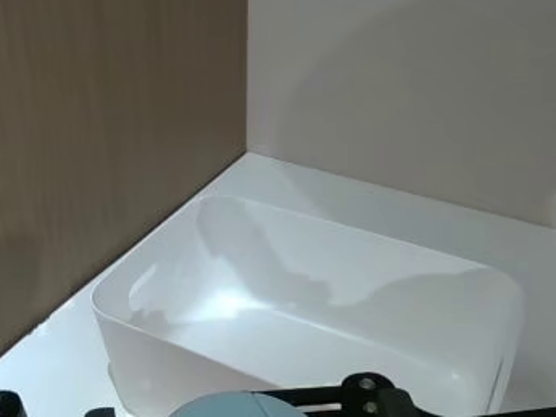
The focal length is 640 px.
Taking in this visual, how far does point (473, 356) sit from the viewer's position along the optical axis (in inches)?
22.55

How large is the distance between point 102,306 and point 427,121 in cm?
49.0

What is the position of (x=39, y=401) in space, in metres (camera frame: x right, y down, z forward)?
(-0.209, 0.170, 0.539)

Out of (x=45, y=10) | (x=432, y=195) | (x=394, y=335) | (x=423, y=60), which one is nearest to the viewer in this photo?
(x=45, y=10)

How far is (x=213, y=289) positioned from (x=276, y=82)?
0.353 meters

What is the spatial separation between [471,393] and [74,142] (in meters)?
0.426

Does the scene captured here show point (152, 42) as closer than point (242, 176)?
Yes

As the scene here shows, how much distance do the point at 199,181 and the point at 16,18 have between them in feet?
1.255

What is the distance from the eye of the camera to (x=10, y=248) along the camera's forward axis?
1.817 feet

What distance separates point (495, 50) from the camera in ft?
2.407

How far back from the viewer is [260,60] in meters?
0.869

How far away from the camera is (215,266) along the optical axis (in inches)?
24.90

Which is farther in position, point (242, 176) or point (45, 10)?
point (242, 176)

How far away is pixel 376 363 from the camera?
0.595 metres

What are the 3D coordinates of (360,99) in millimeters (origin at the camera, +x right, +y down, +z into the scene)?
(105, -142, 834)

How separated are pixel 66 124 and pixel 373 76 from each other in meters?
0.403

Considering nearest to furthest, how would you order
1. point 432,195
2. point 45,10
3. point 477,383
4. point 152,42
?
1. point 45,10
2. point 477,383
3. point 152,42
4. point 432,195

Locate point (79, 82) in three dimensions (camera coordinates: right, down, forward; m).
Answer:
(-0.185, -0.117, 0.577)

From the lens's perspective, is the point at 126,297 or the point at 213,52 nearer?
the point at 126,297

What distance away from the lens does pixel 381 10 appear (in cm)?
76.8

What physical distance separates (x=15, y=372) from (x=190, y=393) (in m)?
0.205

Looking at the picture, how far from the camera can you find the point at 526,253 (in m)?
0.762

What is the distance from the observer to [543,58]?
2.350 feet
